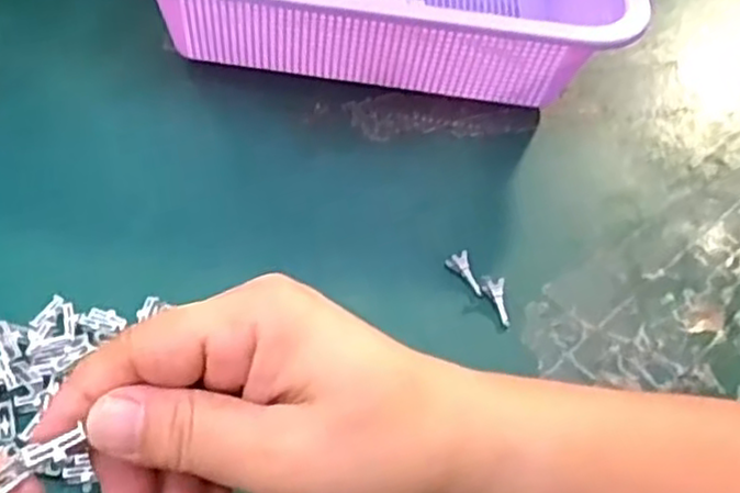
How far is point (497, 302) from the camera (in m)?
0.327
